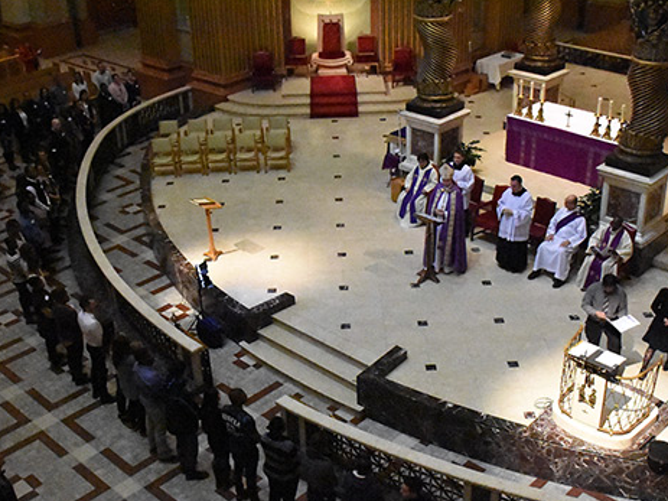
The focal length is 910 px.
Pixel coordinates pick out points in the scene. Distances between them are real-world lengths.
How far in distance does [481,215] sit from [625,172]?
1800 mm

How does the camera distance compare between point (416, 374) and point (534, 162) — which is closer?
point (416, 374)

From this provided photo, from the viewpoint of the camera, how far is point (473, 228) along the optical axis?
36.8 feet

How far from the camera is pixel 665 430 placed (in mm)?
7759

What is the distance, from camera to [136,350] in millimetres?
7576

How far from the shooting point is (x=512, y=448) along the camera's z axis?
24.6ft

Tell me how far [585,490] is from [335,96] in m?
9.77

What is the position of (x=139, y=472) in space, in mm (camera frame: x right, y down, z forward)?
(-1714, 1955, 7987)

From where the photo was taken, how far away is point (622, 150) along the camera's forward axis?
33.2 feet

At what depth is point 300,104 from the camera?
15.7m

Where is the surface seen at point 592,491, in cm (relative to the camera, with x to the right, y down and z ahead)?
(207, 194, 731)

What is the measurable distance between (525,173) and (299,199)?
3164 mm

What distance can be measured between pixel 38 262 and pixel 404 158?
5279mm

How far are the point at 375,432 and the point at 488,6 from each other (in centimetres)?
1079

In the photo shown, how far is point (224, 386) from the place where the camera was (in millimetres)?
9036

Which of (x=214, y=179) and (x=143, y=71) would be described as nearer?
(x=214, y=179)

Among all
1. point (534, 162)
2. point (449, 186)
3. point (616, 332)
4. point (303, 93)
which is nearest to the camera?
point (616, 332)

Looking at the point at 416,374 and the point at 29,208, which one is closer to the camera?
the point at 416,374

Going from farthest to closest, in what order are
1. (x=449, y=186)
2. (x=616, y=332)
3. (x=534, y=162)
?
(x=534, y=162) > (x=449, y=186) > (x=616, y=332)

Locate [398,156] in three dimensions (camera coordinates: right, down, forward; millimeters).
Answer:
(901, -1302, 12612)

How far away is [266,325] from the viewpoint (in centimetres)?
968

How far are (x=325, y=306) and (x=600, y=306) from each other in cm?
296

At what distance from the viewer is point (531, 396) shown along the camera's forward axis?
8266mm
